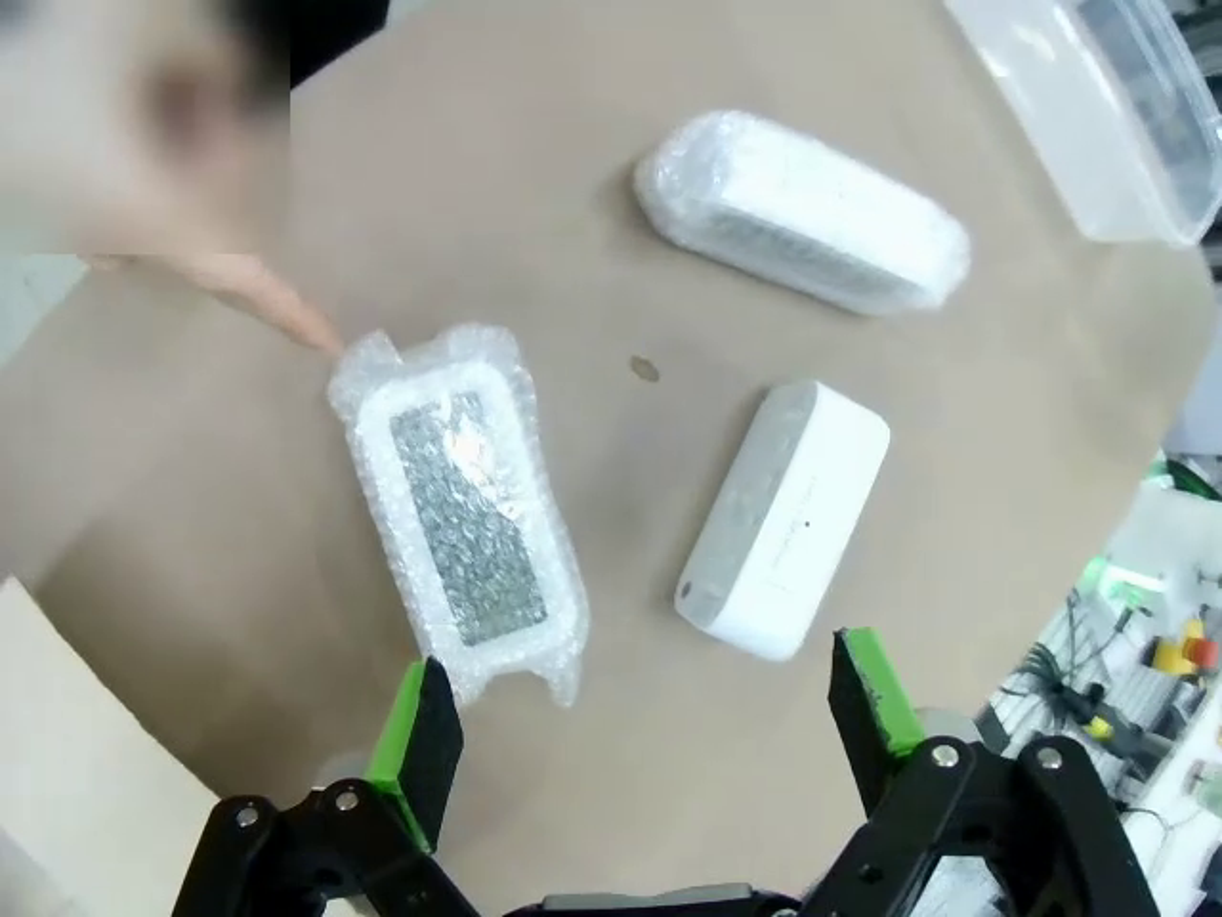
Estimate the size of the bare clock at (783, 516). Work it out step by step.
True span ~ 13.3 cm
Edge pixels: (725, 643), (841, 393)
Span in the image = sqrt((841 - 725)**2 + (643 - 393)**2) = 276 px
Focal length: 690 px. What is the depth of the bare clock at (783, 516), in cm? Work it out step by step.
Depth = focal length * true span / span in the image = 690 * 13.3 / 276 = 33.2 cm
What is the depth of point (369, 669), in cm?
33.9
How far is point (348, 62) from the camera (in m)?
0.313
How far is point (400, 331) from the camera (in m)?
0.333
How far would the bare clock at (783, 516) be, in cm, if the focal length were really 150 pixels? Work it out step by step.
Depth = focal length * true span / span in the image = 150 * 13.3 / 276 = 7.2 cm
